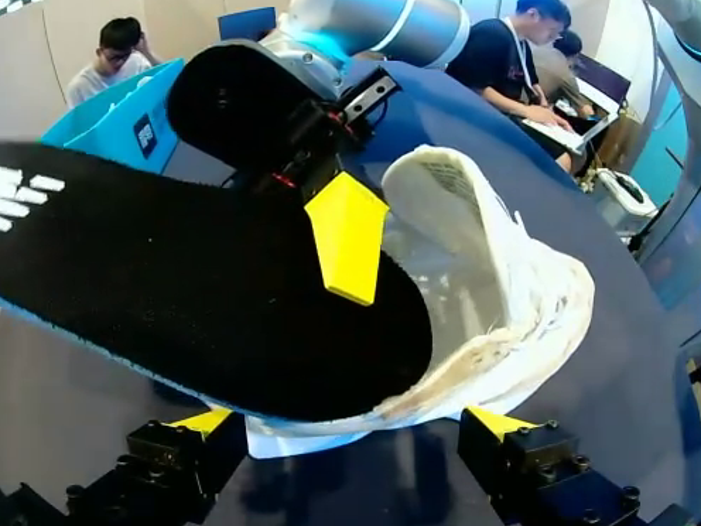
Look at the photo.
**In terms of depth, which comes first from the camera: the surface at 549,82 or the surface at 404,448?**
surface at 404,448

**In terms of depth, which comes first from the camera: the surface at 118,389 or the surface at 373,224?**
surface at 373,224

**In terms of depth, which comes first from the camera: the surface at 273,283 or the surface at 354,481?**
surface at 273,283

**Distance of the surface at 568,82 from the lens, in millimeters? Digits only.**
1465

